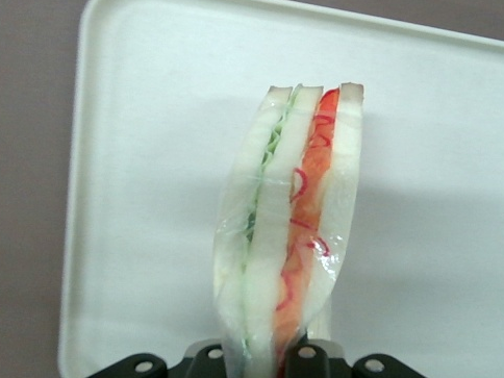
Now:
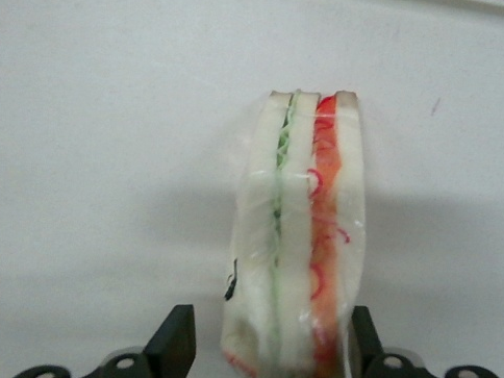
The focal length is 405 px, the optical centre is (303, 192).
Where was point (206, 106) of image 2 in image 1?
hidden
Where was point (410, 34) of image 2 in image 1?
[493, 81]
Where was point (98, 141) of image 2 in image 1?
[223, 168]
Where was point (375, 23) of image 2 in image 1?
[463, 71]
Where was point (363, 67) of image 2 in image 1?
[451, 109]
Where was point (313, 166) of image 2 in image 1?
moved
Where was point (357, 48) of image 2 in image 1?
[447, 93]
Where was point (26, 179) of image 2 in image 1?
[161, 199]
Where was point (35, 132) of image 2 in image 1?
[171, 160]
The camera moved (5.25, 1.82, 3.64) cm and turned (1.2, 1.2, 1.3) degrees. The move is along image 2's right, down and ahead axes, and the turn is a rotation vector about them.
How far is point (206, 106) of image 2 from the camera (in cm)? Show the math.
In image 1: hidden, so can't triangulate
Depth by eye ≈ 21.1 cm
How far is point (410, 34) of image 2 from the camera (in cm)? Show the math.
In image 1: (493, 81)
Lens distortion: small
Without the rotation = (493, 81) rotated by (-1.2, -1.2, -1.3) degrees = (479, 87)
Parallax in x = 479 − 410 = 69 px
Pixels from centre = 479 − 303 = 176 px
Depth = (focal length × move right − pixels from centre × move ahead) ÷ parallax = (405 × 5.25 − 176 × 3.64) ÷ 69 = (2126.25 − 640.64) ÷ 69 = 1485.61 ÷ 69 = 21.5 cm
